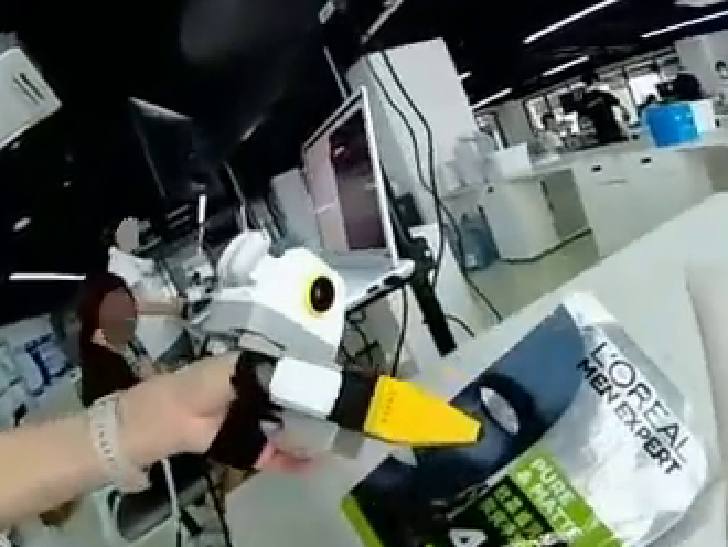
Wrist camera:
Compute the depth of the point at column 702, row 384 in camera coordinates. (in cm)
30

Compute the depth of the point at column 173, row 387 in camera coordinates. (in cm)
26

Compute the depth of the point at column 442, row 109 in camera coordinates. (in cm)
429

